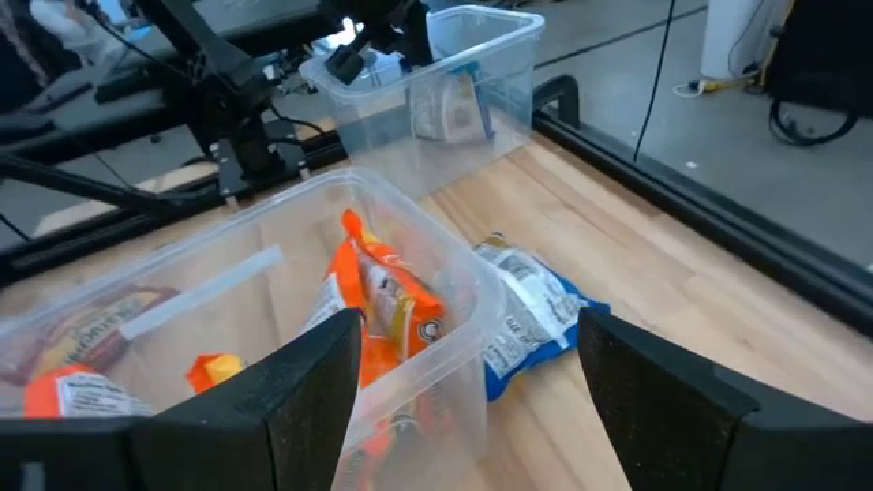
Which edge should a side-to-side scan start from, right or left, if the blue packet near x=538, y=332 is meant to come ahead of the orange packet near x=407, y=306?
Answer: Right.
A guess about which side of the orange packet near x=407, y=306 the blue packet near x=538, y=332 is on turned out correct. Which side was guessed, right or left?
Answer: Right.
